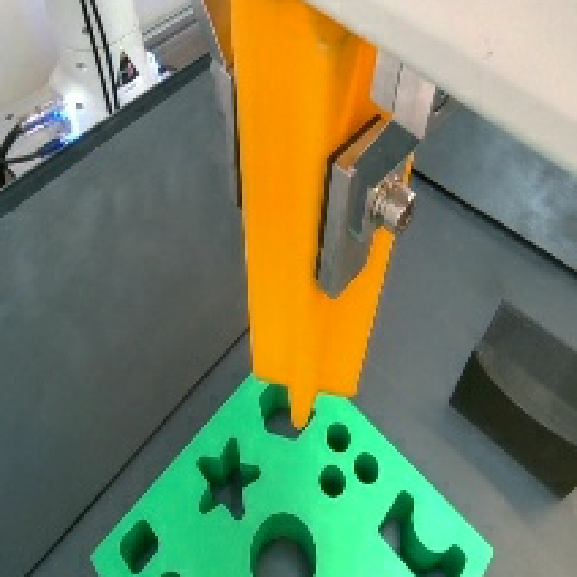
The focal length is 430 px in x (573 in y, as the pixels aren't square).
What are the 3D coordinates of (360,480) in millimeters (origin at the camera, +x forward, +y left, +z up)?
(402, -68, -136)

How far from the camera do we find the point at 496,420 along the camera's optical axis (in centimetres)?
42.2

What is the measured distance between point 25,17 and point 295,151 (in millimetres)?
870

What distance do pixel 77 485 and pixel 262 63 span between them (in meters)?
0.38

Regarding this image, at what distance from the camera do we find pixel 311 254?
0.458ft

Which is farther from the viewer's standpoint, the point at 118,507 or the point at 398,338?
the point at 398,338

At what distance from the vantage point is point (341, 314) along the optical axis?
170 mm

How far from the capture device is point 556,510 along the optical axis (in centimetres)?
40.5

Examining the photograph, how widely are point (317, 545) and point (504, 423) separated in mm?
210

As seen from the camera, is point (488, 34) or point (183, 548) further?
point (183, 548)

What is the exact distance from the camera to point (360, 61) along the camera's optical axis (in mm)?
111

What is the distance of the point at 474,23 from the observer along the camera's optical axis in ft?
0.22

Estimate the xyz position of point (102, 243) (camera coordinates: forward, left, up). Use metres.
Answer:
(0.406, 0.181, 0.033)

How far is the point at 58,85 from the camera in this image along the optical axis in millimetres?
598

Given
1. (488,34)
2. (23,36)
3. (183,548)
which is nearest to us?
(488,34)

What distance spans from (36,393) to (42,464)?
0.160 ft

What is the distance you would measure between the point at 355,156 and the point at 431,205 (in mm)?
536

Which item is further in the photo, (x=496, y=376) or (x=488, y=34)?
(x=496, y=376)

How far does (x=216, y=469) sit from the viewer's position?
0.38 metres

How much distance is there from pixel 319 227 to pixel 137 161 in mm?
348

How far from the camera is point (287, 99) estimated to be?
0.11 meters

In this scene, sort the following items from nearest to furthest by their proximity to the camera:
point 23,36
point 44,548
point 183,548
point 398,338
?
point 183,548 → point 44,548 → point 398,338 → point 23,36

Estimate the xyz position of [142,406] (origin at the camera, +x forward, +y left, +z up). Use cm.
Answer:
(42.3, 14.8, -9.0)
